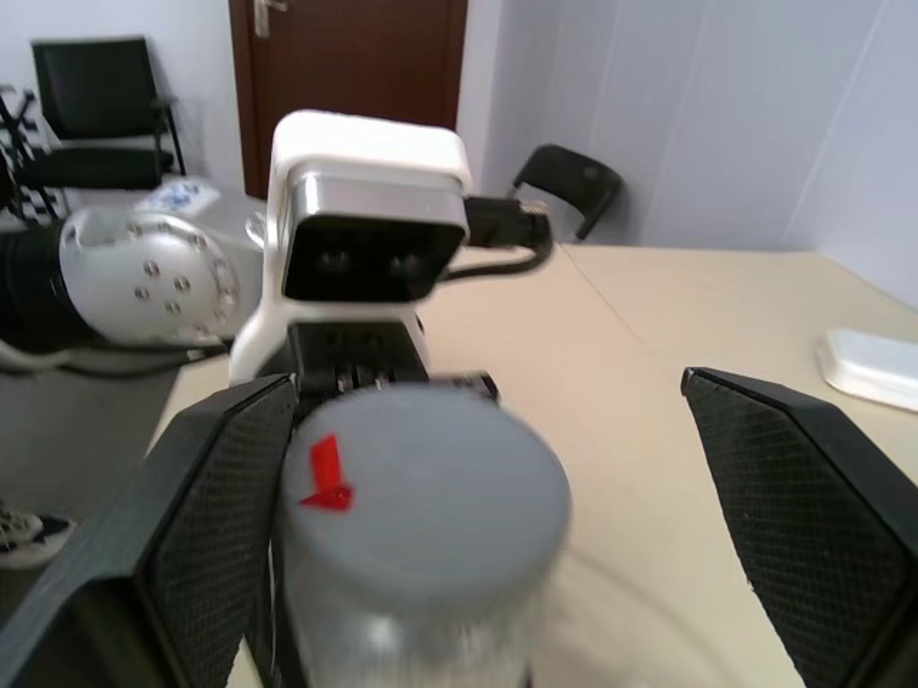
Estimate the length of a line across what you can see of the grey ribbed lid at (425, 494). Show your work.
True size ≈ 4.6 cm
Edges: (283, 494), (568, 494)
Apparent size = 568 - 283 = 285 px
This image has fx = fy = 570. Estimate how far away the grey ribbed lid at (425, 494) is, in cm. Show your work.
Distance from the camera = focal length * true size / apparent size = 570 * 4.6 / 285 = 9.2 cm
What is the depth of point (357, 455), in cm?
9.5
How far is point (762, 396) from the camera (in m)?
0.08
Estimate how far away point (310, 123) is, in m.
0.13
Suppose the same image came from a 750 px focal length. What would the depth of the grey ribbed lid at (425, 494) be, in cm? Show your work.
Distance from the camera = focal length * true size / apparent size = 750 * 4.6 / 285 = 12.1 cm
